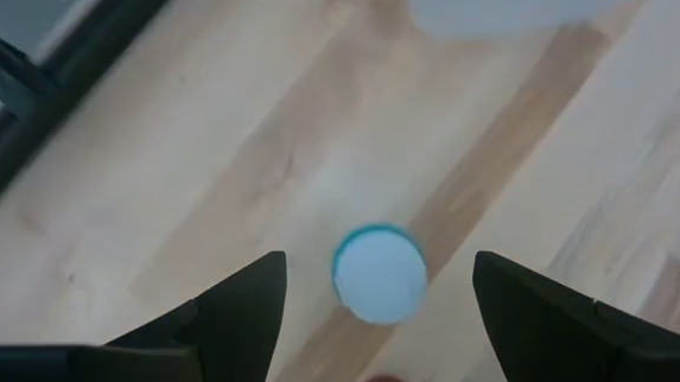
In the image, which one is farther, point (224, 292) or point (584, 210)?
point (584, 210)

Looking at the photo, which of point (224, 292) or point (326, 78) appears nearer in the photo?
point (224, 292)

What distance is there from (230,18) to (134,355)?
23.5cm

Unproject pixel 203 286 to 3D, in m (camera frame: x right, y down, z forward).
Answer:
(-0.077, 0.054, 0.219)

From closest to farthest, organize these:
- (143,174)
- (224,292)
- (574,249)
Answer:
(224,292) < (574,249) < (143,174)

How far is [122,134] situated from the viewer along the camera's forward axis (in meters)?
0.233

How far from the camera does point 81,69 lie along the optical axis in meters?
0.229

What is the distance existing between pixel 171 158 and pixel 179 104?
1.28 inches

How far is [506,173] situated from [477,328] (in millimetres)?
87

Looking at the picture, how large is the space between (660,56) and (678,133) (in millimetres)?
47

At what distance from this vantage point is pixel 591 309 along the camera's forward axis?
0.069m

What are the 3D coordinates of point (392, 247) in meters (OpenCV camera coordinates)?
(0.019, 0.021, 0.140)

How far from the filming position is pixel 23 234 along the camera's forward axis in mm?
230

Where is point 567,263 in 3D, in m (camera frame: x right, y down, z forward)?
(0.126, 0.040, 0.206)

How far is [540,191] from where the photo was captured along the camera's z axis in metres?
0.213

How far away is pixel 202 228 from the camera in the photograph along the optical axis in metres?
0.223

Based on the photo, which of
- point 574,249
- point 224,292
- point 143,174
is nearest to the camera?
point 224,292

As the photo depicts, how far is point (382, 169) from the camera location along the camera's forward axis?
0.220 m

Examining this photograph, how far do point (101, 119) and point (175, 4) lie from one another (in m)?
0.083

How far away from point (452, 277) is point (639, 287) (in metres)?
0.102

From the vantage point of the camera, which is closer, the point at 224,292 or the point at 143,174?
the point at 224,292

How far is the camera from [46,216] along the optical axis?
0.755ft

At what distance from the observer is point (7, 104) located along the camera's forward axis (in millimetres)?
215
